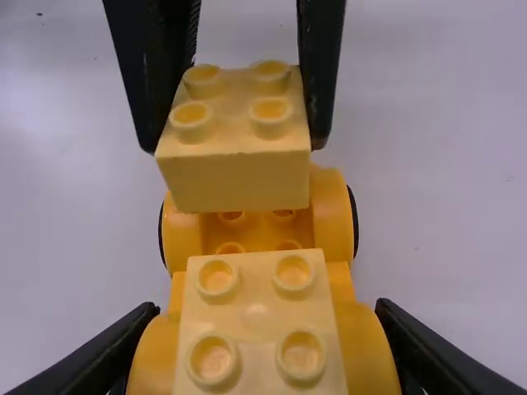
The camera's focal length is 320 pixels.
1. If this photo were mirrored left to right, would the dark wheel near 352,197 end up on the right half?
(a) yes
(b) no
(b) no
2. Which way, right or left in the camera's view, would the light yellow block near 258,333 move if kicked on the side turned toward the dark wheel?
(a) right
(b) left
(b) left
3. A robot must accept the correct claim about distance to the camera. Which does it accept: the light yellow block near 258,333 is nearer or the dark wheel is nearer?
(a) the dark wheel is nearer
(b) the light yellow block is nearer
(b) the light yellow block is nearer
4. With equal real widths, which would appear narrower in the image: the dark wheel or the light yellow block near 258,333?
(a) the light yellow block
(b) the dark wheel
(b) the dark wheel
